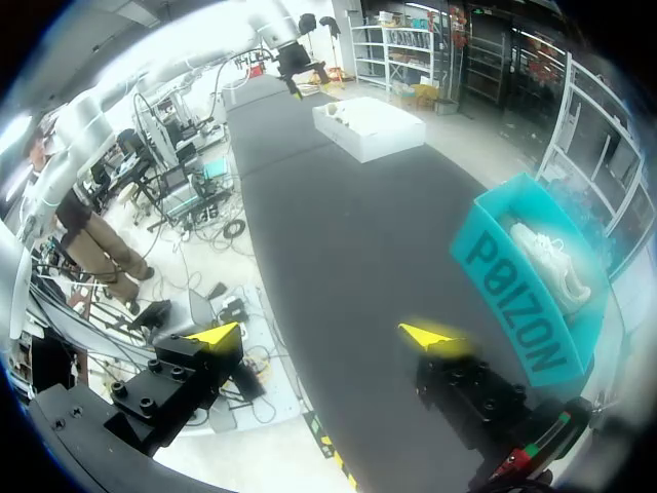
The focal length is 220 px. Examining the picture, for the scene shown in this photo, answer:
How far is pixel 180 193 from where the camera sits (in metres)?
1.66

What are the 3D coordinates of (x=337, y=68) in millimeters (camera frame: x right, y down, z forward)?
(363, -4120, 3665)

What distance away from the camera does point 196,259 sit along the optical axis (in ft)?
5.07

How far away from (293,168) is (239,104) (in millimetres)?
1403

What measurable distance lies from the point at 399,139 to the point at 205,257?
5.069 feet

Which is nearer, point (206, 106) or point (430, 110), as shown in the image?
point (430, 110)

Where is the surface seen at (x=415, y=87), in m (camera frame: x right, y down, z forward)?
(1.373, -2.354, 2.295)

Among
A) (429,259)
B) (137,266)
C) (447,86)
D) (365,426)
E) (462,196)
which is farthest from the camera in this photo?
(447,86)

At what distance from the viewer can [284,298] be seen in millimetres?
435

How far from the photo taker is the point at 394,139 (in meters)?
0.63

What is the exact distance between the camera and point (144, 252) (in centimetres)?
173.4

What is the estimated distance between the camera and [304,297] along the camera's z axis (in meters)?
0.43

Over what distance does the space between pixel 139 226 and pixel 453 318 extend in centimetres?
310.9

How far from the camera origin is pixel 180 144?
97.17 inches

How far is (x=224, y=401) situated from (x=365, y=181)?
111.0cm

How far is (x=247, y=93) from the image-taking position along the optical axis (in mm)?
1712

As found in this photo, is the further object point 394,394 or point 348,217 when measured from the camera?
point 348,217

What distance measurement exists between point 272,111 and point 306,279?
117.5cm

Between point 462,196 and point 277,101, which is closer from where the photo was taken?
point 462,196

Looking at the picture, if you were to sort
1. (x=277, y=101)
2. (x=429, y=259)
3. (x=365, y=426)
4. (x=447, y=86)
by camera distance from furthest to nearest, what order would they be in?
(x=447, y=86), (x=277, y=101), (x=429, y=259), (x=365, y=426)

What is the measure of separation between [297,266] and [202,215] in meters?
1.73

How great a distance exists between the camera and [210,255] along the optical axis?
1.54 meters

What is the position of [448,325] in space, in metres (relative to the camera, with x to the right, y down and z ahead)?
(0.243, 0.146, 0.346)
